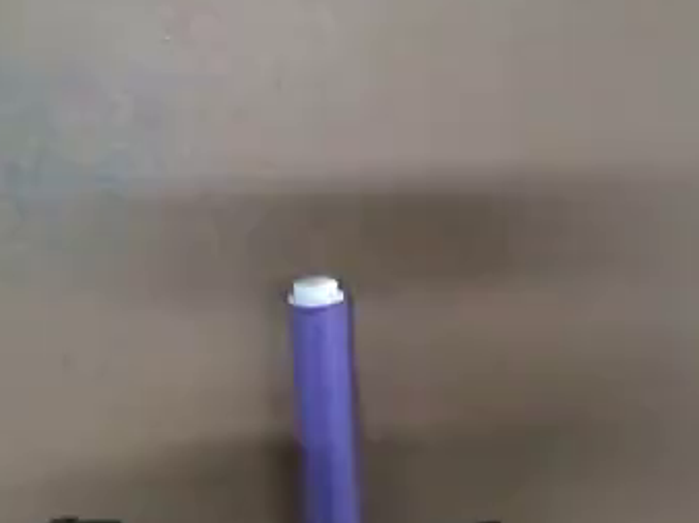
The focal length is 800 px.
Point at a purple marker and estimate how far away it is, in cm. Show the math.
Position in the image: (323, 497)
Edges: (304, 503), (360, 499)
Span in the image = sqrt((360 - 304)^2 + (503 - 499)^2) = 56 px
Actual span: about 1.6 cm
Depth = focal length * actual span / span in the image = 800 * 1.6 / 56 = 22.9 cm
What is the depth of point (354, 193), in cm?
21.8
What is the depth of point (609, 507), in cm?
23.6
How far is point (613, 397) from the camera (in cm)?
22.9
